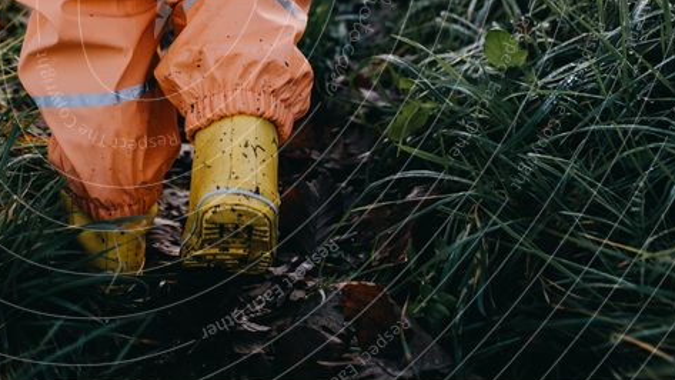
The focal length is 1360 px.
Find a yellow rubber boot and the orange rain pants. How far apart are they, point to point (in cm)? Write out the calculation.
Yellow rubber boot: at (233, 196), depth: about 109.6 cm
Orange rain pants: at (119, 2), depth: about 117.5 cm
Offset in the image plane: about 18.5 cm
Depth offset = 117.5 - 109.6 = 7.9 cm
Straight-line distance = sqrt(offset in the image plane^2 + depth offset^2) = sqrt(18.5^2 + 7.9^2) = 20.1 cm
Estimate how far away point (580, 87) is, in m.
1.20
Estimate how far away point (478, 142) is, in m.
1.19
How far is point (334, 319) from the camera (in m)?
1.13
